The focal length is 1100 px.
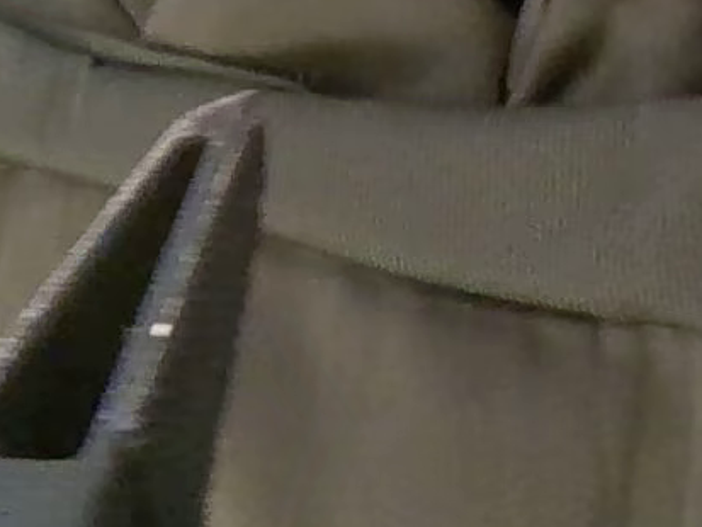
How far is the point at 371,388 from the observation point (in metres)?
0.295

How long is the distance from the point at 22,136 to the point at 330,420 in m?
0.143

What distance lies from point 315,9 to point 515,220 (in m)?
0.090

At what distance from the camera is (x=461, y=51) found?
290 millimetres

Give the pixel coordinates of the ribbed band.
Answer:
(587,211)

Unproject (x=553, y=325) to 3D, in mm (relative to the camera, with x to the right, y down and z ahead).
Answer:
(51, 15, 270)

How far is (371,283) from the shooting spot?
29.8 cm

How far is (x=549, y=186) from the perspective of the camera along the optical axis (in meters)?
0.253

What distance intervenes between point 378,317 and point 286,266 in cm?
3.3

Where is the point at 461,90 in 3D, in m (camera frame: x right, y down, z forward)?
(0.030, -0.047, 0.292)

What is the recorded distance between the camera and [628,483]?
0.260 m

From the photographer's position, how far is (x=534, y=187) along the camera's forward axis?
0.256 metres

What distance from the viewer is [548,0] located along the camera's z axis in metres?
0.276

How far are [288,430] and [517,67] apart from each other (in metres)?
0.117

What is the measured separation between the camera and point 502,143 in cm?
26.1
